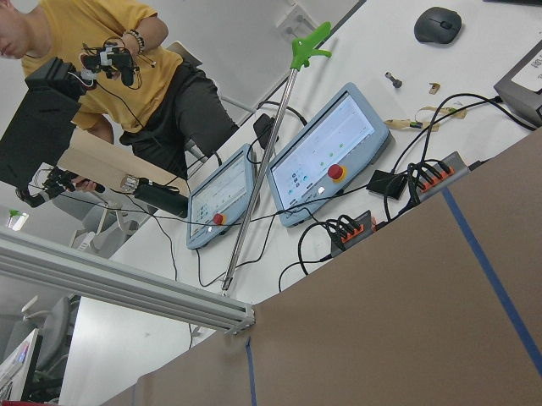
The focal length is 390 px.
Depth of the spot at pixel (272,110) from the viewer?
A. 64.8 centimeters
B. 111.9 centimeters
B. 111.9 centimeters
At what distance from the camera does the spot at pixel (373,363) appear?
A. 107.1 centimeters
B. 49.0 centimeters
B. 49.0 centimeters
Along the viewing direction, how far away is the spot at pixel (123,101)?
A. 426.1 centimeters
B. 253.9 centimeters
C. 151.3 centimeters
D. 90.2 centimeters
C. 151.3 centimeters
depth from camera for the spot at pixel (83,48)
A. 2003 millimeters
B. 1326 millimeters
B. 1326 millimeters
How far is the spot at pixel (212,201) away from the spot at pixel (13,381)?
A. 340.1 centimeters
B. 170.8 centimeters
B. 170.8 centimeters
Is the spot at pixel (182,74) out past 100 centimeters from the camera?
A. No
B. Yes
B. Yes
